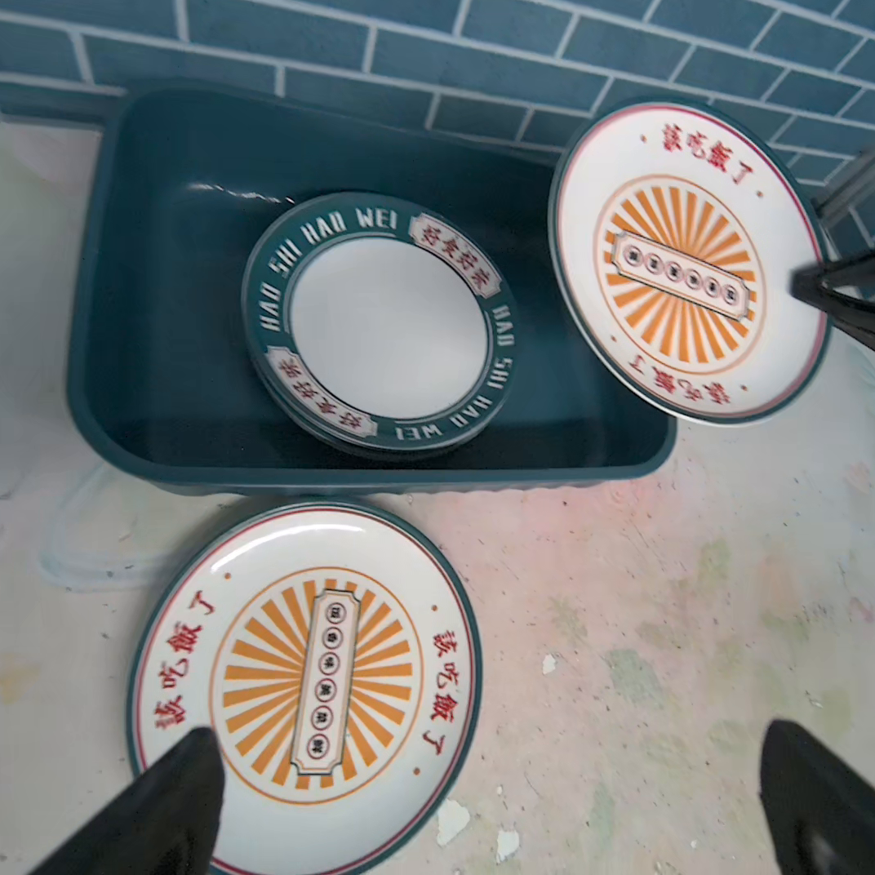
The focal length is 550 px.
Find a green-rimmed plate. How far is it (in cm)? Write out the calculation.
Position in the image: (376, 298)
Edge pixels: (244, 318), (515, 330)
Size in pixels = √((515 - 244)² + (330 - 318)²) = 271 px
Real size ≈ 17.4 cm
Depth = focal length · real size / size in pixels = 550 · 17.4 / 271 = 35.3 cm
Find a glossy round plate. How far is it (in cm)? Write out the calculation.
Position in the image: (311, 635)
Edge pixels: (131, 688), (480, 688)
Size in pixels = 480 - 131 = 349 px
Real size ≈ 18.1 cm
Depth = focal length · real size / size in pixels = 550 · 18.1 / 349 = 28.5 cm
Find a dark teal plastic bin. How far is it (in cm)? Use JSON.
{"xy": [213, 155], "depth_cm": 36.6}
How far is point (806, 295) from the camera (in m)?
0.311
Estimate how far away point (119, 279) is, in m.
0.306
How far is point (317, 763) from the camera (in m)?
0.295
